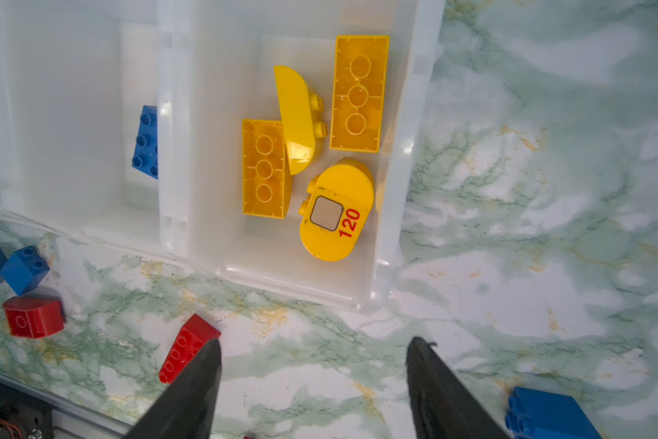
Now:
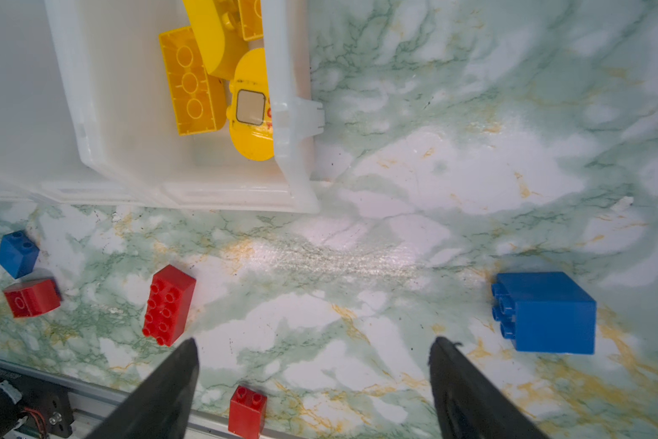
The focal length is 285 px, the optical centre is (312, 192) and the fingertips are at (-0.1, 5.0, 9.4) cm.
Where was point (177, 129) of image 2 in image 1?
[242, 207]
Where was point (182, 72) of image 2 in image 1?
[258, 158]
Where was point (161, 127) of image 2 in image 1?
[228, 204]
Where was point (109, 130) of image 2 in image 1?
[196, 227]
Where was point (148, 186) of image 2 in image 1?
[211, 266]
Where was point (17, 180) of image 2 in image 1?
[60, 224]
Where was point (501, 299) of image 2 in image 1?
[520, 417]
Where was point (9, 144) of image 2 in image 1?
[63, 191]
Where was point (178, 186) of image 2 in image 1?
[236, 266]
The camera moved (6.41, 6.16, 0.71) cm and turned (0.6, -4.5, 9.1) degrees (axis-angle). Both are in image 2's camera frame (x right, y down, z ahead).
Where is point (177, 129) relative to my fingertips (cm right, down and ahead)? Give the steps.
In image 1: (242, 207)
Lens distortion: small
Corrected for the turn = (242, 207) rotated by (-0.6, 4.5, -9.1) degrees = (269, 219)
Shift in x = 269 - 177 = 92 px
Pixels from centre = 269 - 312 = -43 px
Depth = (focal length · move right - pixels from centre · move ahead) / shift = (285 · 6.41 - (-43) · 0.71) / 92 = (1826.85 - (-30.53)) / 92 = 1857.38 / 92 = 20.2 cm
Right of the camera ≈ -9.6 cm
Down from the camera ≈ -4.3 cm
From the fingertips = (right, down, depth) - fingertips = (-9.6, -4.3, 20.2) - (-0.1, 5.0, 9.4) = (-9.5, -9.3, 10.8) cm
Is that point where the fingertips would close? no
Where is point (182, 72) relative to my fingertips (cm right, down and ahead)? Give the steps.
In image 1: (258, 158)
Lens distortion: small
Corrected for the turn = (258, 158) rotated by (-0.6, 4.5, -9.1) degrees = (276, 168)
Shift in y = 168 - 72 = 96 px
Pixels from centre = 168 - 192 = -24 px
Depth = (focal length · move down - pixels from centre · move ahead) / shift = (285 · 6.16 - (-24) · 0.71) / 96 = (1755.6 - (-17.04)) / 96 = 1772.64 / 96 = 18.5 cm
Right of the camera ≈ -8.5 cm
Down from the camera ≈ -7.4 cm
From the fingertips = (right, down, depth) - fingertips = (-8.5, -7.4, 18.5) - (-0.1, 5.0, 9.4) = (-8.4, -12.4, 9.1) cm
Is that point where the fingertips would close? no
